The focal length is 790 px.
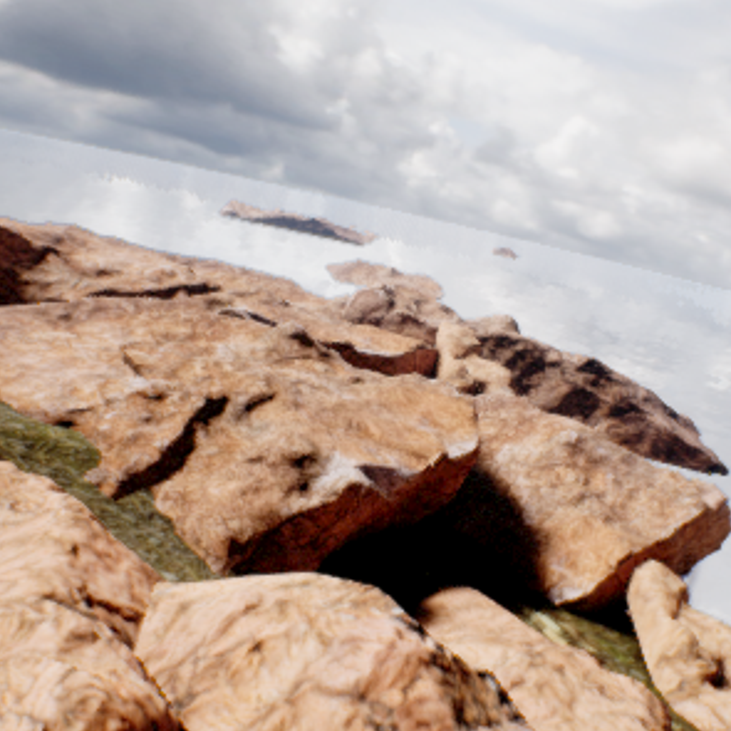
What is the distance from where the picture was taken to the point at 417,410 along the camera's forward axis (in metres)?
58.0

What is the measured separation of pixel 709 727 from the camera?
1717 inches

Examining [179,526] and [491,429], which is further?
[491,429]

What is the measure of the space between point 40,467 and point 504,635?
78.0 ft

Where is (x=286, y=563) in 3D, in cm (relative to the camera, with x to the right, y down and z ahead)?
(-386, 1002, 4013)

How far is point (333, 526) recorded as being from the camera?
134 feet

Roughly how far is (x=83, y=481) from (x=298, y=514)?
419 inches

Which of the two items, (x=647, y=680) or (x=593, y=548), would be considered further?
(x=593, y=548)

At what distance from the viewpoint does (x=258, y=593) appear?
27.2 m

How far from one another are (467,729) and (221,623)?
8552 millimetres

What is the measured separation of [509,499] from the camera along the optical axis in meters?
64.6

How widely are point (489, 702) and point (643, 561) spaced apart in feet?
114

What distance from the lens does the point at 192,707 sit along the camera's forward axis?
78.8 feet

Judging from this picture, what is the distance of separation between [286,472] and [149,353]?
23.9 m

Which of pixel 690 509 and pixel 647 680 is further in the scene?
pixel 690 509

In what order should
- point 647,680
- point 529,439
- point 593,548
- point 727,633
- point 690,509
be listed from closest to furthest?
point 647,680
point 727,633
point 593,548
point 690,509
point 529,439

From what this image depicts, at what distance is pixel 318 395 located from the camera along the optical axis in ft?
187

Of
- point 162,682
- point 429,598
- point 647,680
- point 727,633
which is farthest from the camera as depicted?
point 727,633

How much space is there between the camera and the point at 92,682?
68.0 ft

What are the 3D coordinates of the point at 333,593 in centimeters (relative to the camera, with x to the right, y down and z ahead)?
(-105, 804, 2797)

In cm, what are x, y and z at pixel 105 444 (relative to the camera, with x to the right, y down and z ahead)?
(-1387, 434, 4336)

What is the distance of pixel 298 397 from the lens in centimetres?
5379

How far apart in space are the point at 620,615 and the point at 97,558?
42212mm
